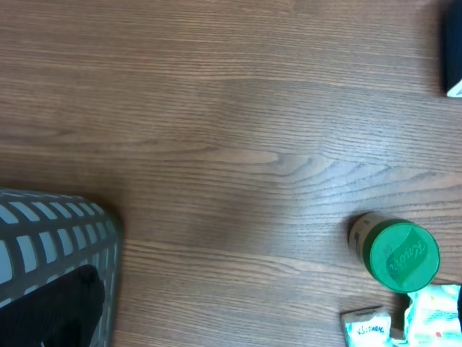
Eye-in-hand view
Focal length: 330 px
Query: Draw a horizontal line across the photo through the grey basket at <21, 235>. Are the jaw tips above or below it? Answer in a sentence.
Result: In the photo, the jaw tips are below the grey basket at <21, 235>.
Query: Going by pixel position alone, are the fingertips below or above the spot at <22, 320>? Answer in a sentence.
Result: The fingertips appear above the spot at <22, 320> in the picture.
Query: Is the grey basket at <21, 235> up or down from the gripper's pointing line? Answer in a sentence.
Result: Shift down.
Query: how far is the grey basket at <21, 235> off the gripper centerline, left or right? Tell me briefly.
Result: Around 14.9 cm to the left.
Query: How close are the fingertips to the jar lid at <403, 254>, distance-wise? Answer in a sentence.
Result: It's 24.4 cm.
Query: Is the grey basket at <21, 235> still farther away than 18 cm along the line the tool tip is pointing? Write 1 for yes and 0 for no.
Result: 0
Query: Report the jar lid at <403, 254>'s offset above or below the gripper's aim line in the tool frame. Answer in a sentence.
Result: Go 12.8 cm down.
